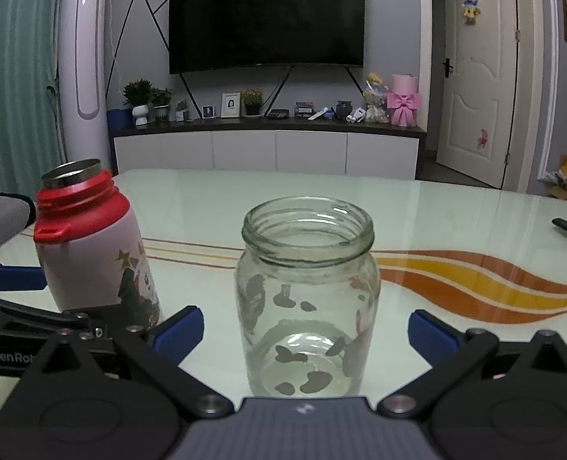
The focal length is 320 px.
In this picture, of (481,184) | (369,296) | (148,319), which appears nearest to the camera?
(369,296)

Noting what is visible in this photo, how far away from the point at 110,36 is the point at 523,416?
2.541 m

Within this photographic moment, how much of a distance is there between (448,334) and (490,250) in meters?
0.300

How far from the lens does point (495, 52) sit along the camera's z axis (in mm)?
1605

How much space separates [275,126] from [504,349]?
1583mm

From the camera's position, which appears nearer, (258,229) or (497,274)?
(258,229)

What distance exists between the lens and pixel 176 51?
1625mm

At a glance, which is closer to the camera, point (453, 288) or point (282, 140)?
point (453, 288)

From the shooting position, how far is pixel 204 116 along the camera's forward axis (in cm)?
187.1

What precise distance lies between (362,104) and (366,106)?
0.022 metres

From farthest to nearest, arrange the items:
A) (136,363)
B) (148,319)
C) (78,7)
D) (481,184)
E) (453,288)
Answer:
1. (481,184)
2. (78,7)
3. (453,288)
4. (148,319)
5. (136,363)

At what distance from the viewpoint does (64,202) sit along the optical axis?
5.67 inches

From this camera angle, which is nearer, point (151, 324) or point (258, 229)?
point (258, 229)

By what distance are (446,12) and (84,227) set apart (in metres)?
2.833

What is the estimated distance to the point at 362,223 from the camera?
124 millimetres

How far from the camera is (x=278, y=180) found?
55.7 centimetres

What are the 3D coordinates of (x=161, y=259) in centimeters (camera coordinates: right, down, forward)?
(-13.1, 3.1, 32.6)

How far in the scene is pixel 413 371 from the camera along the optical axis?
188mm

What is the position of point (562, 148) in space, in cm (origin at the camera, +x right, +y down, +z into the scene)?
(177.0, -53.8, 142.3)

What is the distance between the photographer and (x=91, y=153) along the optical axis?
1.796 meters

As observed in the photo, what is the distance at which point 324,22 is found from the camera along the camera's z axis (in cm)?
143.0

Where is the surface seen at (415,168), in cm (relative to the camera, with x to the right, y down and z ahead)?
(64.3, -30.4, 146.3)

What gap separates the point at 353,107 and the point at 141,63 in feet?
4.650
